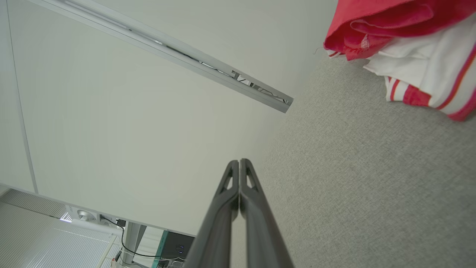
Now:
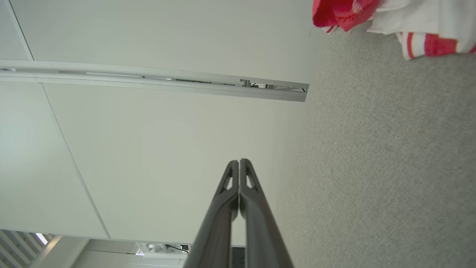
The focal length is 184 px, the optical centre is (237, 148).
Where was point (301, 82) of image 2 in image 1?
[285, 93]
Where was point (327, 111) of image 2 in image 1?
[307, 124]
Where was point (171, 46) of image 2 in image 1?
[173, 10]
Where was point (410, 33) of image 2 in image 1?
[397, 80]
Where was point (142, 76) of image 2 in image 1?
[130, 29]
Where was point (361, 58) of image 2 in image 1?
[350, 88]
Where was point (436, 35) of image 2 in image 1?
[417, 88]
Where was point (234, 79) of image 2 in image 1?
[226, 67]
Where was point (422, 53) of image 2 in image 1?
[401, 99]
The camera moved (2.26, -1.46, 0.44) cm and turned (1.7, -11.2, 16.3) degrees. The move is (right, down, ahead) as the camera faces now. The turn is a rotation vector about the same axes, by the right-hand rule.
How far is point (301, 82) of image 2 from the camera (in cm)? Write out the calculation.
In image 1: (285, 93)
Lens distortion: small
Without the rotation = (285, 93) rotated by (-1.7, 11.2, -16.3) degrees = (307, 78)
Disparity in x = 307 - 301 = 6 px, too small to triangulate
Depth by eye ~ 67.0 cm
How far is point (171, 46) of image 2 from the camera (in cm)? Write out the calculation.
In image 1: (173, 10)
Lens distortion: small
Without the rotation = (173, 10) rotated by (-1.7, 11.2, -16.3) degrees = (180, 43)
Disparity in x = 180 - 171 = 9 px, too small to triangulate
Depth by eye ~ 61.3 cm
